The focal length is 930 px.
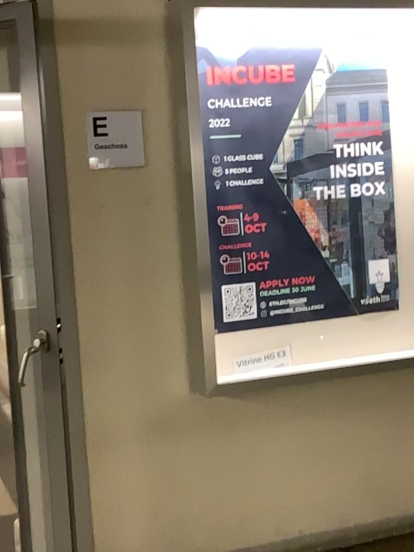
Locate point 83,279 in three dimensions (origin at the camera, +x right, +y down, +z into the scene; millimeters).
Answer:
(-452, 14, 3430)

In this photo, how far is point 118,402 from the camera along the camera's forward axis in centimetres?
352

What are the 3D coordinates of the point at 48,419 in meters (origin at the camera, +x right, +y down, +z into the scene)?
(-0.50, 0.46, 2.99)

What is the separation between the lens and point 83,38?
3373 millimetres

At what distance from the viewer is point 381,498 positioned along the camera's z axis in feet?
13.0

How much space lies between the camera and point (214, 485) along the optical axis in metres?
3.69

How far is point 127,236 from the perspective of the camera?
138 inches

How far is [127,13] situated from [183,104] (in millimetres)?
393

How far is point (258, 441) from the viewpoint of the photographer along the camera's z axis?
12.3 feet

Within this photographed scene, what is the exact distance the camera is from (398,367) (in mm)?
3950

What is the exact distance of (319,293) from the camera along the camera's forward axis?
374 cm

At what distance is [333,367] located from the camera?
3.77 metres

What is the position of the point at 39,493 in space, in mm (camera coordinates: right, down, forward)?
(-541, 706, 3043)
